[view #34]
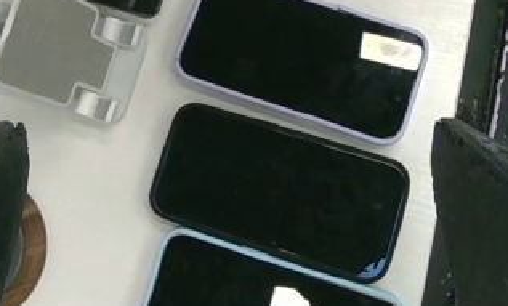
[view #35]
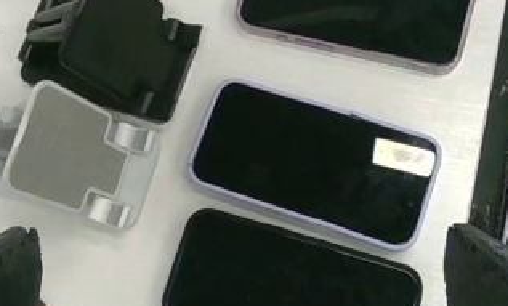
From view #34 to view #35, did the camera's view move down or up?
up
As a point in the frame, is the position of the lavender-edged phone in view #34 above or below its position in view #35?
above
